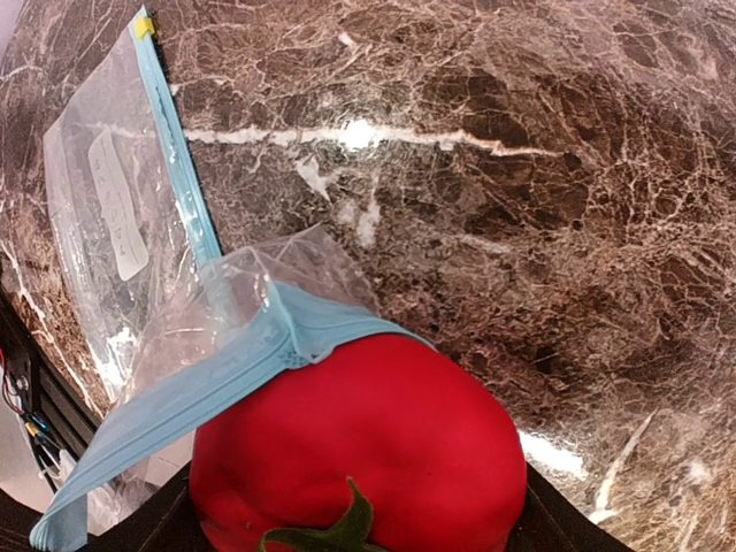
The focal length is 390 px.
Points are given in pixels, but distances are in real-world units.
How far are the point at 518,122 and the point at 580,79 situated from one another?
0.028m

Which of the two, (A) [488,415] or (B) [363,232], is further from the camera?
(B) [363,232]

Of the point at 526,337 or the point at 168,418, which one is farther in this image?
the point at 526,337

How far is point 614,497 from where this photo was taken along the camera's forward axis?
0.112 metres

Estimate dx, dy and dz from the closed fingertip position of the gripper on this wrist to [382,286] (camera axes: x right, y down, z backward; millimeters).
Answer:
(8, -48, -45)

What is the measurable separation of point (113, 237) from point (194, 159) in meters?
0.075

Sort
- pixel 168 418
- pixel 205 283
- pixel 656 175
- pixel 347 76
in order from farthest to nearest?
pixel 205 283, pixel 347 76, pixel 656 175, pixel 168 418

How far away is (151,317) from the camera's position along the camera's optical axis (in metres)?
0.183

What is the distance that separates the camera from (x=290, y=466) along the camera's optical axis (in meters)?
0.061

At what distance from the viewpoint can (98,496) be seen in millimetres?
236

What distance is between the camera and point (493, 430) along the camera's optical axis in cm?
6.7

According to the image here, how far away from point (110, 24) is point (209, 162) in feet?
0.497

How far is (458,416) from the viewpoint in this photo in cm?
6.7

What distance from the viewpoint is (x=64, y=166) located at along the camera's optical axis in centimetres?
20.7

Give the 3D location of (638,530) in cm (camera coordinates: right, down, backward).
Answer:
(11.4, 10.3, -10.8)

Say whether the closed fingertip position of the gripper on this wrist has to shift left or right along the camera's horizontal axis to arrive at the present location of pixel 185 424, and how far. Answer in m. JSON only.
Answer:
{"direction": "left", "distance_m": 0.030}

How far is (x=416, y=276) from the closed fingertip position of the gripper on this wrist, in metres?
0.069

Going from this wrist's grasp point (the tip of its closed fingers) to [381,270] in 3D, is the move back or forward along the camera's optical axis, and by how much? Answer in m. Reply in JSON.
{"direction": "forward", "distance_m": 0.044}

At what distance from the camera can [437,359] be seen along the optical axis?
3.07 inches

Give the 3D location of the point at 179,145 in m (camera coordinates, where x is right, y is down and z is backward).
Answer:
(-0.084, -0.062, -0.167)

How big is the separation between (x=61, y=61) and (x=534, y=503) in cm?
36.9

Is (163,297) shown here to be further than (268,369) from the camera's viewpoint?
Yes

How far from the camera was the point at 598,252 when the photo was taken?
0.110 m

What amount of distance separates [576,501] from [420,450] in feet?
0.354

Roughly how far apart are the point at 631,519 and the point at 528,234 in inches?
4.84

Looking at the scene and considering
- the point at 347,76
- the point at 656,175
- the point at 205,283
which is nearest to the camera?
the point at 656,175

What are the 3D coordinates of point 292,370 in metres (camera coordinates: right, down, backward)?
(-0.011, 0.017, -0.068)
